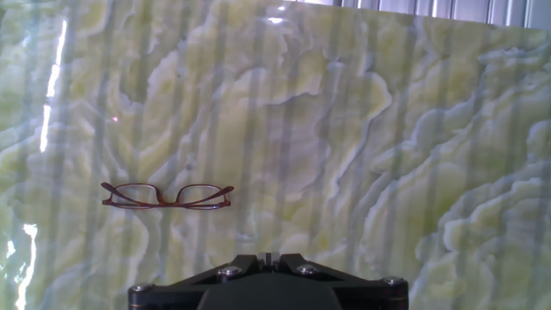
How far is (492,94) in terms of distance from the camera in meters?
0.42

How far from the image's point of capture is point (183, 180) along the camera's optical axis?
0.43 m

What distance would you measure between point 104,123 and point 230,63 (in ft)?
0.49

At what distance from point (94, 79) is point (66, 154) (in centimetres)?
8.6

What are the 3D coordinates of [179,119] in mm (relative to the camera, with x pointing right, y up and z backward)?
(-103, 38, -423)

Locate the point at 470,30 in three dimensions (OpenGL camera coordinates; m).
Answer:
(0.206, 0.132, -0.417)

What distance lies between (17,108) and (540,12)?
22.33 inches

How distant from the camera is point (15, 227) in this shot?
0.43 meters

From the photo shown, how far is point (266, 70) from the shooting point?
0.42 m

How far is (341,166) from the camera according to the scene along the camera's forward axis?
0.42 m

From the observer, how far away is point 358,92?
1.377ft

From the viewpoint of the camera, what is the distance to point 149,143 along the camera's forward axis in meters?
0.42

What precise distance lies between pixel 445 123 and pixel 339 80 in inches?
4.81

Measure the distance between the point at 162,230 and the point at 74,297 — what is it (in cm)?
12.0

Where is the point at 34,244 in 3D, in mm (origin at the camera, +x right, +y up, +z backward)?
(-260, -96, -429)

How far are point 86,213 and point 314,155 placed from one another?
253 mm

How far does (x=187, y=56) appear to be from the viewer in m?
0.42

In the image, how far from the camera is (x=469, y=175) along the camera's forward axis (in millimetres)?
423
